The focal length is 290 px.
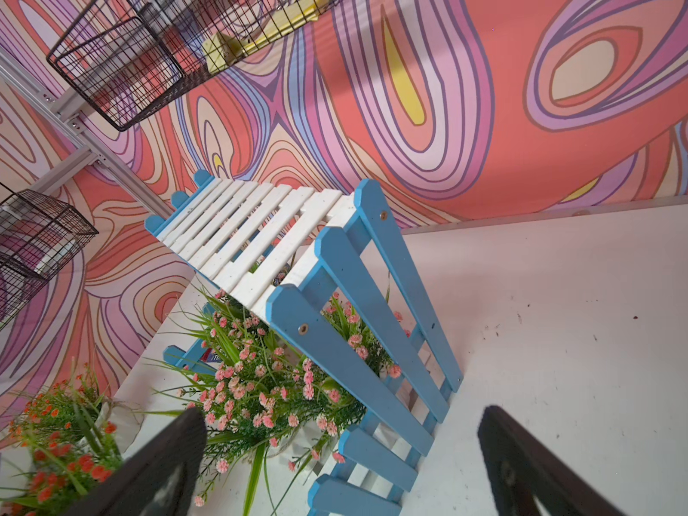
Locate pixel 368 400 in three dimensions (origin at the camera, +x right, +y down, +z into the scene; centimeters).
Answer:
(1.8, 10.1, 22.0)

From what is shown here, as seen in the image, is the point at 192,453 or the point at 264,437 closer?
the point at 192,453

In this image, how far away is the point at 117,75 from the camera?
52.5 centimetres

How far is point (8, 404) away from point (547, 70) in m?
1.067

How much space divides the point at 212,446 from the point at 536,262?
1.490ft

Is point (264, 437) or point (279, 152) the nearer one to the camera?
point (264, 437)

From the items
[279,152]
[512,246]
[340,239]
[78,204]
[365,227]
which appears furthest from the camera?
[78,204]

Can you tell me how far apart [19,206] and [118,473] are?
0.810m

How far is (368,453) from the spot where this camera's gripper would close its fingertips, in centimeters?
17.6

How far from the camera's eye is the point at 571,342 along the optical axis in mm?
332

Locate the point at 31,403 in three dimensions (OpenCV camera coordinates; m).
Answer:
(-0.546, 0.238, 0.504)

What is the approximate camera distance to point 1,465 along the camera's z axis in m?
0.267

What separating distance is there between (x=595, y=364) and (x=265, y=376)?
352mm

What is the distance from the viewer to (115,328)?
0.736 metres

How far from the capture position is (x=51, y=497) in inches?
12.08

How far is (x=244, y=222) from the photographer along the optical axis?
10.92 inches

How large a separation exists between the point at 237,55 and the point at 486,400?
1.407ft

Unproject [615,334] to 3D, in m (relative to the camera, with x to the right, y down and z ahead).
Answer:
(0.299, 0.078, 0.318)

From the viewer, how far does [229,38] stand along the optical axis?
0.858 feet

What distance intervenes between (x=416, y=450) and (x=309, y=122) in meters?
0.488

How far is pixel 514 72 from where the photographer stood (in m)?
0.363

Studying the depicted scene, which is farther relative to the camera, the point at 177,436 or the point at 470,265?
the point at 470,265

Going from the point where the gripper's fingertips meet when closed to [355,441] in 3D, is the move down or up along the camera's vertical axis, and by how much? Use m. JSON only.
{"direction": "down", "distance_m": 0.081}

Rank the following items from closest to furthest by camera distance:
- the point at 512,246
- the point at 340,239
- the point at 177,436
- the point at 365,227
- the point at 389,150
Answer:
the point at 177,436 < the point at 340,239 < the point at 365,227 < the point at 512,246 < the point at 389,150

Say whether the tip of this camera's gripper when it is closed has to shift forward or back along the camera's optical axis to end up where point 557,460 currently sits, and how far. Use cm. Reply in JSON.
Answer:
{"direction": "back", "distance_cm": 2.7}

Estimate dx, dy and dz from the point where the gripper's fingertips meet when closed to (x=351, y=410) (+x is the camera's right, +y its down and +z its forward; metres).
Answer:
(0.006, 0.077, 0.164)

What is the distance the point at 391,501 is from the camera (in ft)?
1.004
